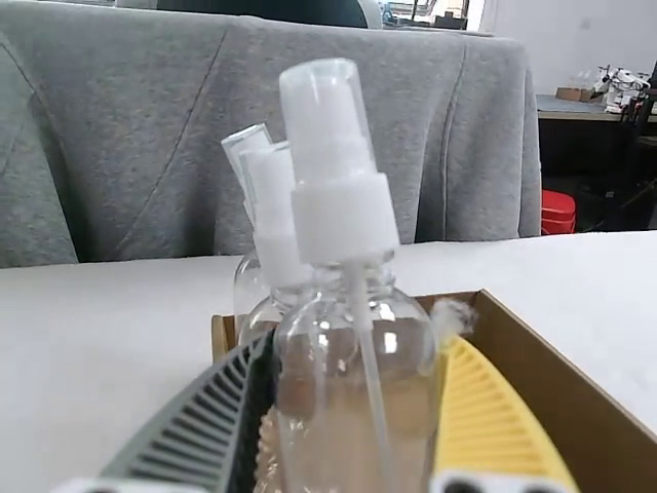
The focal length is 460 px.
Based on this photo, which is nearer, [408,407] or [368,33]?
[408,407]

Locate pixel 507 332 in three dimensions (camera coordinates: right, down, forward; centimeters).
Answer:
(9.7, 4.6, 25.3)

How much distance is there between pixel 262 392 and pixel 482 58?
0.413 m

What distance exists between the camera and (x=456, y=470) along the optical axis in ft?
0.244

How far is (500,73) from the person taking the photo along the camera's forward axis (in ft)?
1.437

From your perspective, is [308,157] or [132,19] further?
[132,19]

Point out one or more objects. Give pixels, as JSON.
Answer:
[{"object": "clear spray bottle", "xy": [354, 394]}]

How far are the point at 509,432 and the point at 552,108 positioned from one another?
190.7 centimetres

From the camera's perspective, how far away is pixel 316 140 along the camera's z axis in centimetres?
9.4

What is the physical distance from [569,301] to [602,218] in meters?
1.721

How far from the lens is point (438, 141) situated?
467 millimetres

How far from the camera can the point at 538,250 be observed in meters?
0.476

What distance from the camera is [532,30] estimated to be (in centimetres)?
212.0

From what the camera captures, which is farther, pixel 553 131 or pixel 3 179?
pixel 553 131

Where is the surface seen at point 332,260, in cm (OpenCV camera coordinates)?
(0.1, 0.3, 9.5)

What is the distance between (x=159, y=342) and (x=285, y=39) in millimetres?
249

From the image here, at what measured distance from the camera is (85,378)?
0.927ft

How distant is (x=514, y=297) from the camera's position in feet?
1.277
